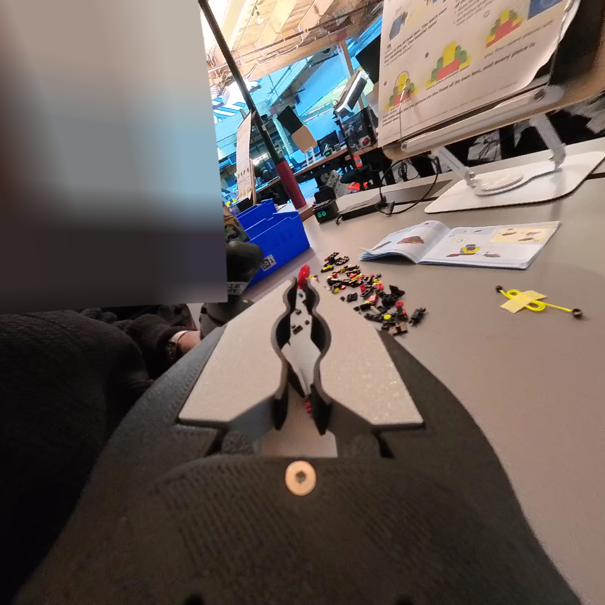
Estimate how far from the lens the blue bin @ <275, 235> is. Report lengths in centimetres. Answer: It's 65.2 centimetres away.
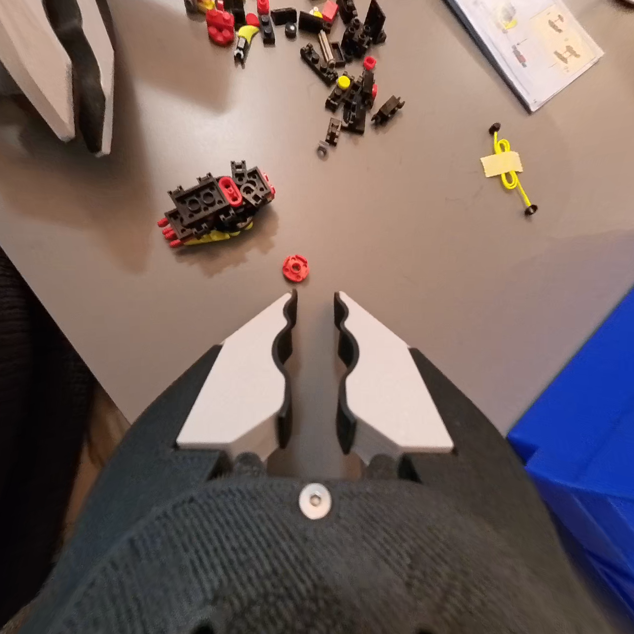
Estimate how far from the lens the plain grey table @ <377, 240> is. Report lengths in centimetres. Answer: It's 17.6 centimetres away.
